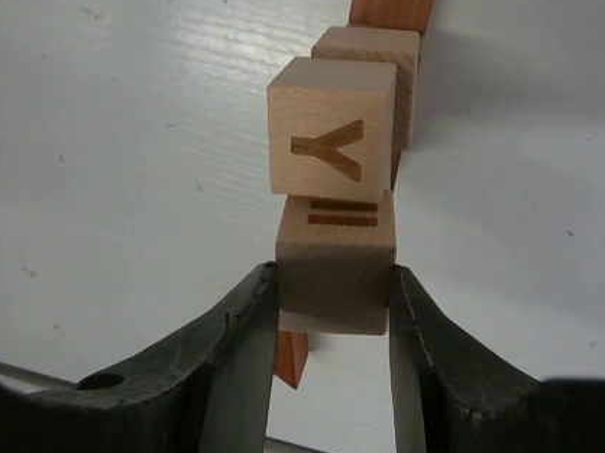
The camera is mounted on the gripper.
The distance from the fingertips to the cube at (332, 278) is 3 mm.
